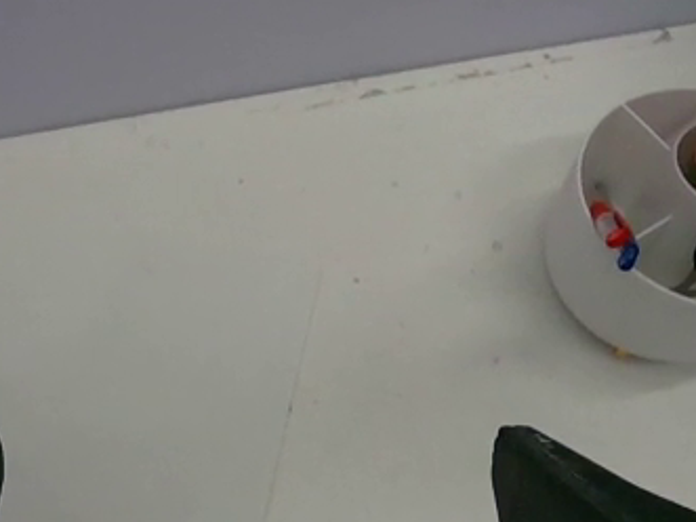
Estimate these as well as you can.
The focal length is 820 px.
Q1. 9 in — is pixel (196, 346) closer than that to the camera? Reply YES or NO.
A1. NO

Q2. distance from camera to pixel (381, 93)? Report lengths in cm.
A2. Looking through the camera, pixel (381, 93) is about 61.6 cm away.

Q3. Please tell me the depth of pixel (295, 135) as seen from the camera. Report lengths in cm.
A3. The estimated depth of pixel (295, 135) from the camera is 59.1 cm.

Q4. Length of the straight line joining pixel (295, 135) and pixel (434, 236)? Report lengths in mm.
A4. The straight-line distance between pixel (295, 135) and pixel (434, 236) is 124 mm.

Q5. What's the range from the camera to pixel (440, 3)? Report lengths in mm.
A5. Pixel (440, 3) is at a depth of 586 mm.

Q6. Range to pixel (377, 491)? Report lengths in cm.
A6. Looking through the camera, pixel (377, 491) is about 46.3 cm away.

